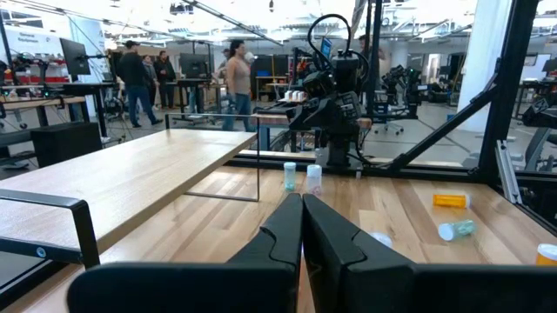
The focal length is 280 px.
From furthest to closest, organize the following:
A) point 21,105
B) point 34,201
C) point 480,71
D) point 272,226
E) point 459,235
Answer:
1. point 480,71
2. point 21,105
3. point 459,235
4. point 34,201
5. point 272,226

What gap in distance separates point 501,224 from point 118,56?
4.871m

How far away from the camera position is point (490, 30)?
11.790ft

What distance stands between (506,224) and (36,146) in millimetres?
3477

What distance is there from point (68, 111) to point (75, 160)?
374.4cm

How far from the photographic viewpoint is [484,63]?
3648 millimetres

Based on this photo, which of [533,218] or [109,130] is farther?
[109,130]

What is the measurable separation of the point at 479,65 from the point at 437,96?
9.315 ft

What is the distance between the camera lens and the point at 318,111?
0.638 m

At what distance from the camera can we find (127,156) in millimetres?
386

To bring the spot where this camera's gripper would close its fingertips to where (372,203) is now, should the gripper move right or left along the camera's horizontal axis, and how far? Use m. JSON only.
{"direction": "right", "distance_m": 0.184}

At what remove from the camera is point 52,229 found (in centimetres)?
21.3

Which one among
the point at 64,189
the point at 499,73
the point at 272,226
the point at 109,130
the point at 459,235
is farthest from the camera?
the point at 109,130

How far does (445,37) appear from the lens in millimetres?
4248

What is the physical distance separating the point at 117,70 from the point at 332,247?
4750 millimetres

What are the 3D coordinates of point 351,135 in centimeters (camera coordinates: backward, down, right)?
(-73.4, -6.2, 18.4)

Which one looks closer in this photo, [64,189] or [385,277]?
[385,277]

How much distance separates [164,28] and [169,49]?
32.5 cm

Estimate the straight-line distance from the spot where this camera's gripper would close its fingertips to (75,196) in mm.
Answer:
252

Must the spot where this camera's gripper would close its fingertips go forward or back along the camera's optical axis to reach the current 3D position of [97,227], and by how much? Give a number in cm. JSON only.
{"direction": "forward", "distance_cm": 9.9}

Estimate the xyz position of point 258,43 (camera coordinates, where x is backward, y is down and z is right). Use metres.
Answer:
(-4.722, -1.934, -0.376)

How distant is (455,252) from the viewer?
0.422 metres

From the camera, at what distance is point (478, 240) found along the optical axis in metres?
0.453

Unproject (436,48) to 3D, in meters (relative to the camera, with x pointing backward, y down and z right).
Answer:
(-4.313, -1.711, 2.408)

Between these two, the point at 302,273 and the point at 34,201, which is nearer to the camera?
the point at 34,201

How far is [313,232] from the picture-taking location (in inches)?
3.30

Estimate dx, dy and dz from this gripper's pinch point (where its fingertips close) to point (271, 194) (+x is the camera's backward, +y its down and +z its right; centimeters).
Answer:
(-52.6, 6.0, -2.9)
